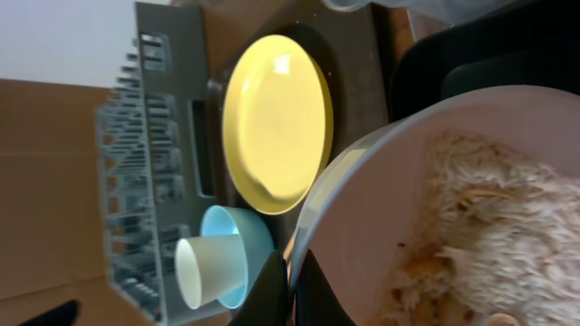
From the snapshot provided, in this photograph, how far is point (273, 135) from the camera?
34.1 cm

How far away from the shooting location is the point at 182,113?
0.45m

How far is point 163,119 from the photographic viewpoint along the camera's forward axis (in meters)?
0.43

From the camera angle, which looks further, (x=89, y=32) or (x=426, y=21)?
(x=89, y=32)

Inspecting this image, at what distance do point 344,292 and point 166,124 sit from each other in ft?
1.25

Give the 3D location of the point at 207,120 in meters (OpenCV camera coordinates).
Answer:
(-0.124, -0.064, 0.465)

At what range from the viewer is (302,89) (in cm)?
29.7

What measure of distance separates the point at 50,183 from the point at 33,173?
48 millimetres

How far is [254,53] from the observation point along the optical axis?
0.34 meters

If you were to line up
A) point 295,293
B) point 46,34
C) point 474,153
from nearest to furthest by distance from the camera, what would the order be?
point 295,293, point 474,153, point 46,34

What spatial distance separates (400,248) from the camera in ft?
0.46

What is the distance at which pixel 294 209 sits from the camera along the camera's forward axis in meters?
0.32

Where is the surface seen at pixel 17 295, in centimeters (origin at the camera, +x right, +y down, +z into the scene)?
(-73.6, 36.0, 81.8)

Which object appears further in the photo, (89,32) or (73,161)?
(73,161)

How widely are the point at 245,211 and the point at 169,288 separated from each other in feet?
0.49

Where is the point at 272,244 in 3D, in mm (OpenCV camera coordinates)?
(-20, 93, 354)

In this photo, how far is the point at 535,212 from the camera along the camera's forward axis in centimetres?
12.6

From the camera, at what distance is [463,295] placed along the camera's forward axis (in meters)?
0.14

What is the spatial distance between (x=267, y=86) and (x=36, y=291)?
0.95 meters

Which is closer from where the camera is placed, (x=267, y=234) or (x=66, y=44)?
(x=267, y=234)

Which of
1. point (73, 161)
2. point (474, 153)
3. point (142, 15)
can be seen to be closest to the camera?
point (474, 153)

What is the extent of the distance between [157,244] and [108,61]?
0.64 meters

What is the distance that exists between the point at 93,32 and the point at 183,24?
14.02 inches
